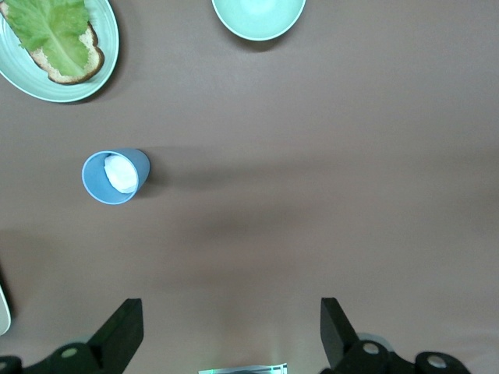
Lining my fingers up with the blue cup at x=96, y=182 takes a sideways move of 225 mm to the left.
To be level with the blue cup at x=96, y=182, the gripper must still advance 295 mm.
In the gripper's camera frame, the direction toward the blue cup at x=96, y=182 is up.
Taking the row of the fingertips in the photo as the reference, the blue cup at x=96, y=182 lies above it.
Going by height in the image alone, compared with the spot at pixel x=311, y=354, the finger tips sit higher.
